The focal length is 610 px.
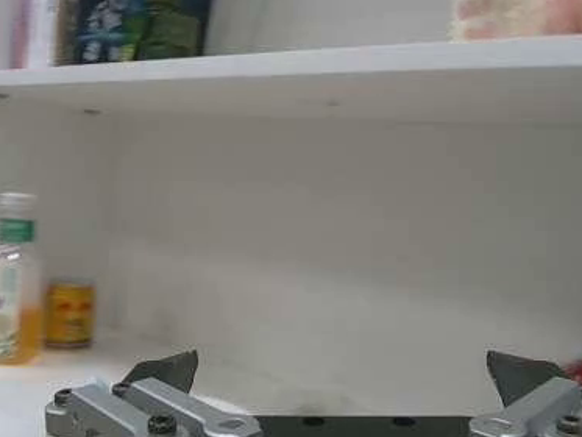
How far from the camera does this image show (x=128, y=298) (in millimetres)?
937

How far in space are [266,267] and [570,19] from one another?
0.47 metres

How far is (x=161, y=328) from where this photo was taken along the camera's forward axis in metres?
0.89

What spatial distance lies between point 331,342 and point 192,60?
14.35 inches

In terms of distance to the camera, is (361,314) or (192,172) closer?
(361,314)

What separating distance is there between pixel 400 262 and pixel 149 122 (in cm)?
45.6

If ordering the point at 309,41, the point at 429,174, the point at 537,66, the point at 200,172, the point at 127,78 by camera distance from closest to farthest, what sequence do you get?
the point at 537,66 < the point at 127,78 < the point at 429,174 < the point at 309,41 < the point at 200,172

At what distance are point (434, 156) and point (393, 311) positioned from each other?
17.4cm

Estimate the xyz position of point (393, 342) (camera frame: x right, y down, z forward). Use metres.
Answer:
(0.113, 0.137, 0.667)

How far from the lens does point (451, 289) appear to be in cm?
62.9

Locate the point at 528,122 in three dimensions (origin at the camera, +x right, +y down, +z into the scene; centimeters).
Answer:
(22.3, -9.0, 56.6)

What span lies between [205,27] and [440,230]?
43.6 cm

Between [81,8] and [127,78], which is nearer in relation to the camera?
[127,78]

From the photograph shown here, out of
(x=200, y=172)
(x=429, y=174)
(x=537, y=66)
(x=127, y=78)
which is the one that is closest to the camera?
(x=537, y=66)

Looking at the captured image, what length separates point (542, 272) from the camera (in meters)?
0.57

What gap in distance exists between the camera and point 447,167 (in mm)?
634

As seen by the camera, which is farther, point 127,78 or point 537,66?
point 127,78

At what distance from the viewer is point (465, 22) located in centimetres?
41.8

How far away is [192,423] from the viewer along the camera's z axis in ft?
0.41

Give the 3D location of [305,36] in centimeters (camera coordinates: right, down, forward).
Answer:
(1.7, -22.2, 74.7)

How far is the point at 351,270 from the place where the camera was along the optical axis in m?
0.70

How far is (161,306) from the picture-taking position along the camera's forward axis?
2.931 feet

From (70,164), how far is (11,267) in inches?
9.00
